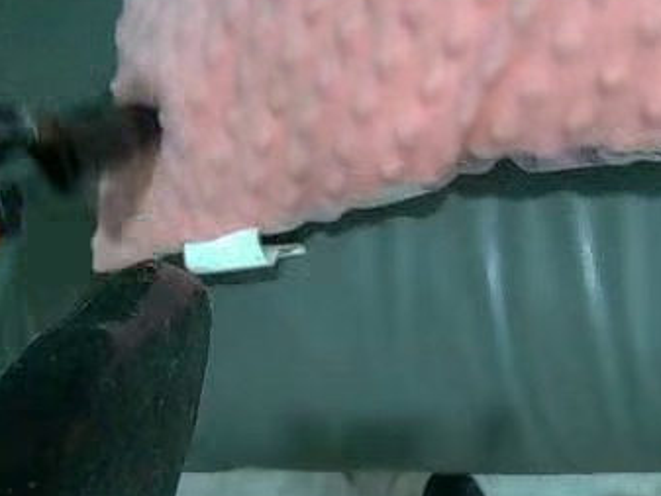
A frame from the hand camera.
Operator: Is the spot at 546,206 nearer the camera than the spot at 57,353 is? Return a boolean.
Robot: False
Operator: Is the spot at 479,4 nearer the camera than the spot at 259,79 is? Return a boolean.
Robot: True
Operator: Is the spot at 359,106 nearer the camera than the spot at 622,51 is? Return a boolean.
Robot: False
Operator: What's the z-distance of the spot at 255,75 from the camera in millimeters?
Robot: 327
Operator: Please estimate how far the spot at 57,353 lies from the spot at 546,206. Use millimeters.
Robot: 272
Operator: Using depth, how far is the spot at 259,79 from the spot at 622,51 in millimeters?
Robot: 148
